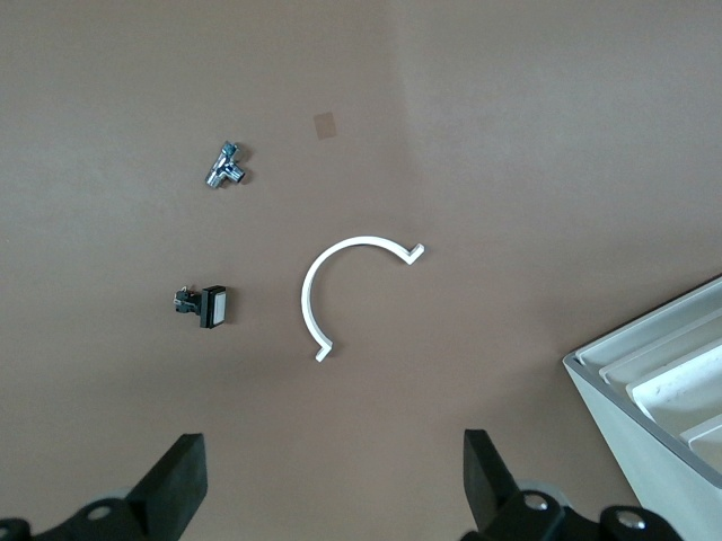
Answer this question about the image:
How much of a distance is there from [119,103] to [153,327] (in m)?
0.289

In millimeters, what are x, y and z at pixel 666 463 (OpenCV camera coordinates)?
(266, 166, 382)

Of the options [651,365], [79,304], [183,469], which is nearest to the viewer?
[183,469]

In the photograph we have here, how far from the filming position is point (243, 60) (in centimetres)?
52.7

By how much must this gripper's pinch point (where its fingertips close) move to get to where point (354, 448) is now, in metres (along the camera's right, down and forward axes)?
(-0.003, 0.177, 0.440)

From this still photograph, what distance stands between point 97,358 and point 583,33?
2.451 feet

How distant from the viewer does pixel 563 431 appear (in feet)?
1.945

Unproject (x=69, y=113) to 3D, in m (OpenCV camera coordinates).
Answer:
(-0.369, -0.203, 0.541)

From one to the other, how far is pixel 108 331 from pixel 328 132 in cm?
39.6

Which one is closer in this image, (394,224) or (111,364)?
(394,224)

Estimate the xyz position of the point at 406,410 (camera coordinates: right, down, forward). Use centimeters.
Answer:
(5.7, 18.4, 59.3)

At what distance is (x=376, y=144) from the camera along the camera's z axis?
539 mm

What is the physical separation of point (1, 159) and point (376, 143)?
0.477 meters

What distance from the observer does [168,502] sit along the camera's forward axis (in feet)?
0.402

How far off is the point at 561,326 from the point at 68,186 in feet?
2.175

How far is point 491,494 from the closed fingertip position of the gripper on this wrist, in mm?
66

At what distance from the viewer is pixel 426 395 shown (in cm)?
58.9

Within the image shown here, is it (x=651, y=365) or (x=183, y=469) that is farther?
(x=651, y=365)

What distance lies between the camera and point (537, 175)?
21.29 inches

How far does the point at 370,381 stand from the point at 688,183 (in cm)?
47.3

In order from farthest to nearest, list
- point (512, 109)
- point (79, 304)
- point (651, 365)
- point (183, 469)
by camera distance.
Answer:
point (79, 304), point (512, 109), point (651, 365), point (183, 469)

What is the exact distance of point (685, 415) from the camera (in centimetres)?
41.9

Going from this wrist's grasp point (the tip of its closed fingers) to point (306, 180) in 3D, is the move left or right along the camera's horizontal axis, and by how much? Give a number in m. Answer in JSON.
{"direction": "left", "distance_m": 0.063}

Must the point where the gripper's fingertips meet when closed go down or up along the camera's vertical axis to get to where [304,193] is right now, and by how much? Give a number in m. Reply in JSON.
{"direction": "up", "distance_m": 0.166}

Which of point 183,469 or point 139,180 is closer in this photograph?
point 183,469

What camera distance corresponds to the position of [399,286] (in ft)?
1.859

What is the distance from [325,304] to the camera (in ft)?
1.879
